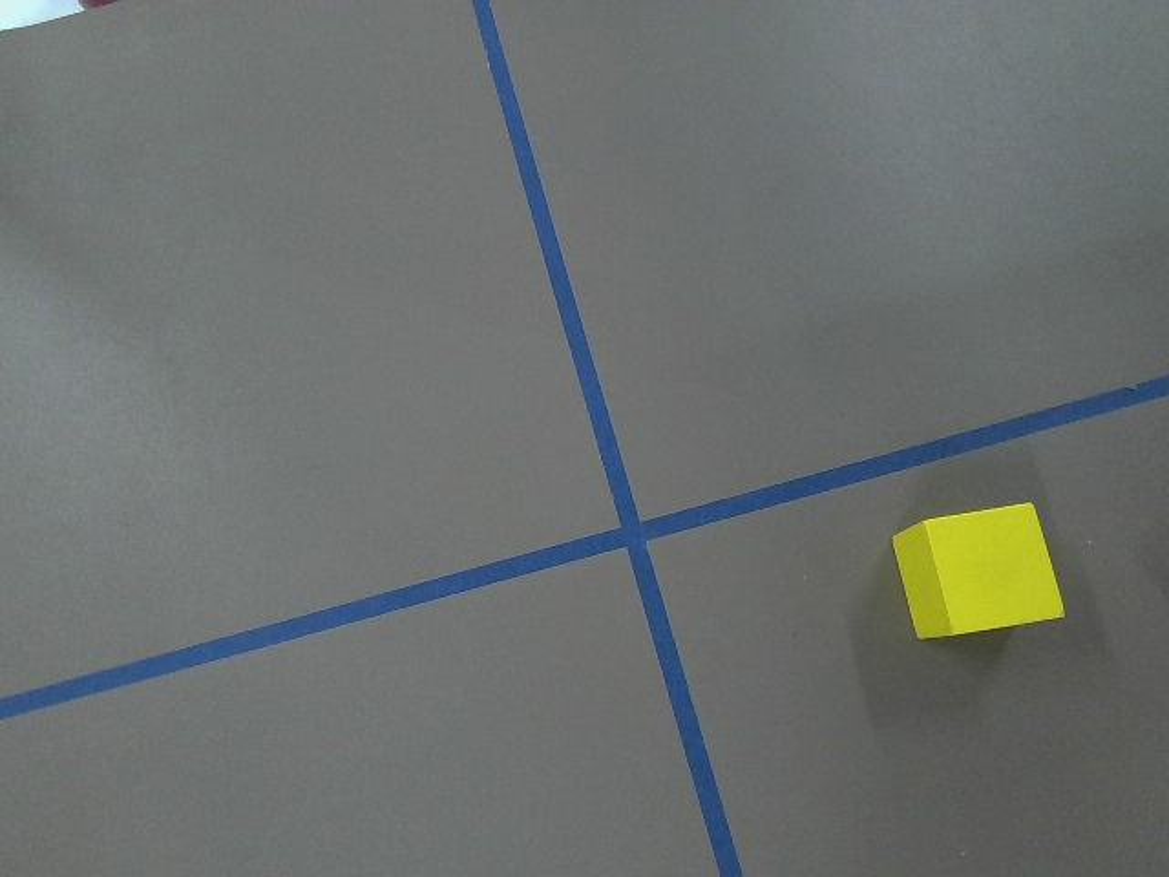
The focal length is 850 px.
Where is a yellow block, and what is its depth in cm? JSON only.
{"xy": [976, 567], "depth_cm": 37.1}
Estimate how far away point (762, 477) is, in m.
0.433
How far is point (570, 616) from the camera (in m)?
0.421
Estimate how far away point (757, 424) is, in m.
0.440
